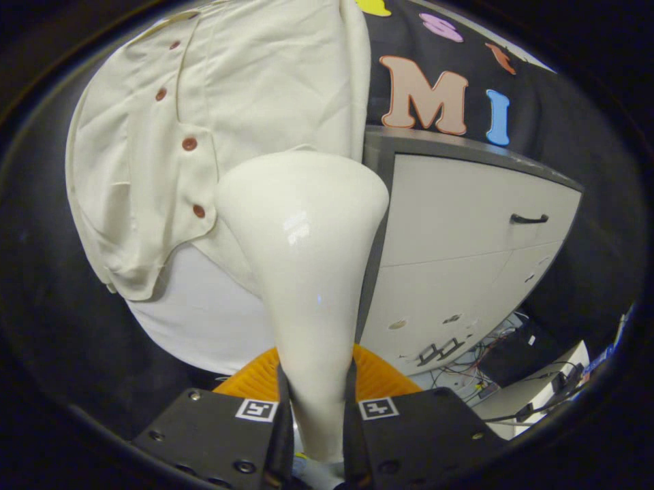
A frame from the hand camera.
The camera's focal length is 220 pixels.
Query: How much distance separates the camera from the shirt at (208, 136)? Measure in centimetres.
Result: 14.3 centimetres
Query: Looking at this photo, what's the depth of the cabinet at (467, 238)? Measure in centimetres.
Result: 22.1 centimetres
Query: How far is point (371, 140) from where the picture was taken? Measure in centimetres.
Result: 16.5 centimetres
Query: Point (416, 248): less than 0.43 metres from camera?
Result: yes
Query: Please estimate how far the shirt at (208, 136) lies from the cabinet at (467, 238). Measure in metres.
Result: 0.293 metres
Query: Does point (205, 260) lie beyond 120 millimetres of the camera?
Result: yes
